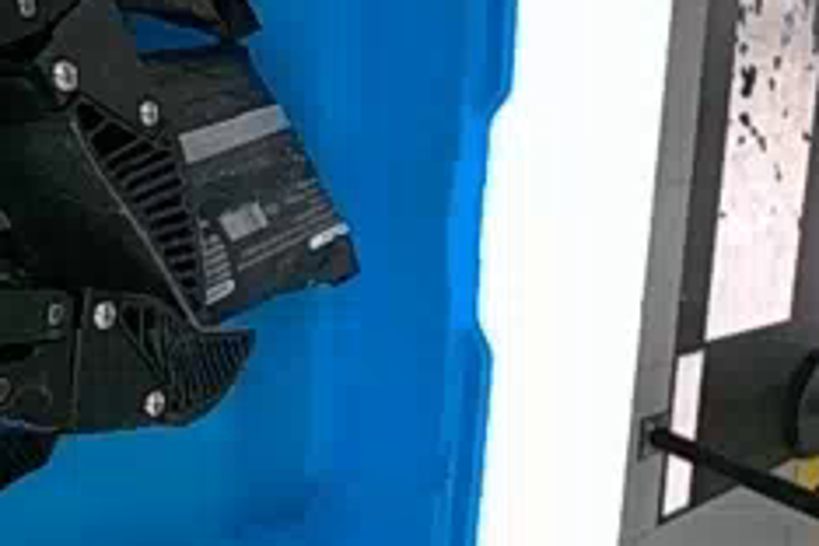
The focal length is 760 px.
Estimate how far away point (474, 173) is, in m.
0.257
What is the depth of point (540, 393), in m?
0.393
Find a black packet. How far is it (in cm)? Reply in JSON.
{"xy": [271, 229], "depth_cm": 21.9}
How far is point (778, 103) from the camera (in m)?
1.893
